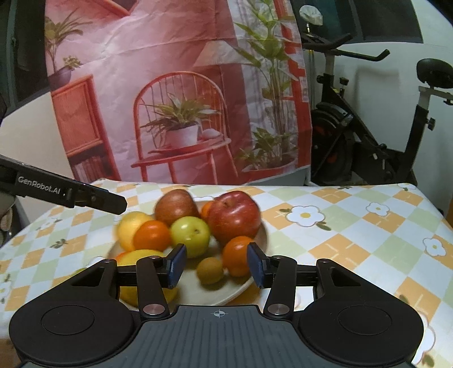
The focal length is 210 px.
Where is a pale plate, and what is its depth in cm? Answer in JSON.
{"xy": [192, 293], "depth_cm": 19.5}
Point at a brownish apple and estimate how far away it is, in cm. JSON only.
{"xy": [177, 203], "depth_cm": 25.6}
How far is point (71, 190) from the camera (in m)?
0.13
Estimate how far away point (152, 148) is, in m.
0.86
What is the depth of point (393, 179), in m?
0.73
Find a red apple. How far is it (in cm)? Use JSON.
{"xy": [235, 215], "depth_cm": 21.4}
